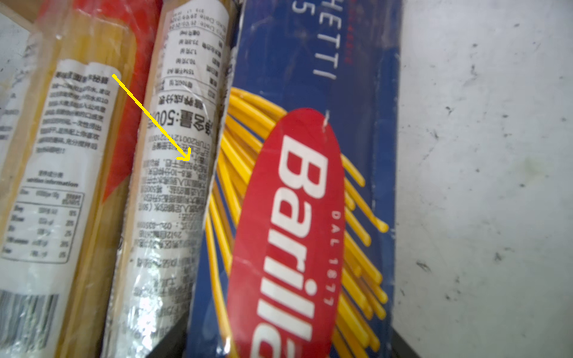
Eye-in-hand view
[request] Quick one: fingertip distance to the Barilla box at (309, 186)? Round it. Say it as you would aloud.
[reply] Six centimetres.
